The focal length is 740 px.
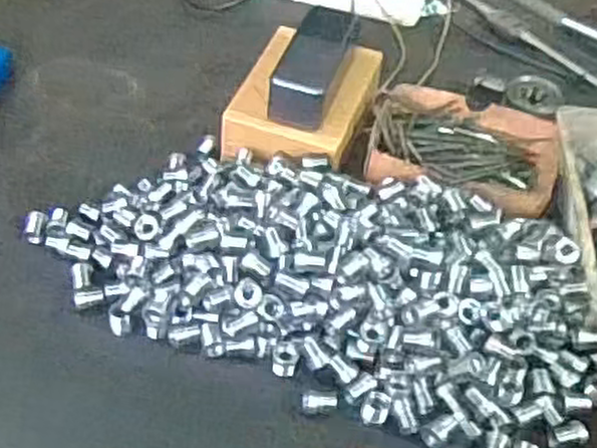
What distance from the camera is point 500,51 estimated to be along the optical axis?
3.116 ft

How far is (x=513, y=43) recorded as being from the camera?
96.1cm

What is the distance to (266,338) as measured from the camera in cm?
59.8

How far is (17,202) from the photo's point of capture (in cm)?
72.7

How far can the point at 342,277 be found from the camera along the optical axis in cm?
59.4

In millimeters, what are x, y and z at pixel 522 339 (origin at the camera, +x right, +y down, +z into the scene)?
(178, 94, 619)

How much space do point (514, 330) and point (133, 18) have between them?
596mm

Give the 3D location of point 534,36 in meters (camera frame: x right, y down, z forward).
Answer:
(0.280, -0.223, 0.965)

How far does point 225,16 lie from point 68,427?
57.4 centimetres

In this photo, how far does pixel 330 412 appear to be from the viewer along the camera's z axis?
1.851 feet

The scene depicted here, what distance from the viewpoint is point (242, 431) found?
560 millimetres

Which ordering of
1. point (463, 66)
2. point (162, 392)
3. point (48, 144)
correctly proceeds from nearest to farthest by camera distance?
point (162, 392), point (48, 144), point (463, 66)

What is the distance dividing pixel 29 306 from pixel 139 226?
117 millimetres

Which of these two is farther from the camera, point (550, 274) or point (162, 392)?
point (550, 274)

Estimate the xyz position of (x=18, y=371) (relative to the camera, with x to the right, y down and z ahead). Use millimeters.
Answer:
(-222, 116, 562)

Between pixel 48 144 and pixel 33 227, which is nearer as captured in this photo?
pixel 33 227

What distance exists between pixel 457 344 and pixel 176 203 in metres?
0.26

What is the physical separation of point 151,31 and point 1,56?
19.7 cm

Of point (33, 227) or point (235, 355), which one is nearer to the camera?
point (235, 355)

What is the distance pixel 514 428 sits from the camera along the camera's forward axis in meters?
0.57

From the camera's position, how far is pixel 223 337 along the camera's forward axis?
599 millimetres

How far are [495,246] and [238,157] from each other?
0.819ft

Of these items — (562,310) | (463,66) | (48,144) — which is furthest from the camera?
(463,66)
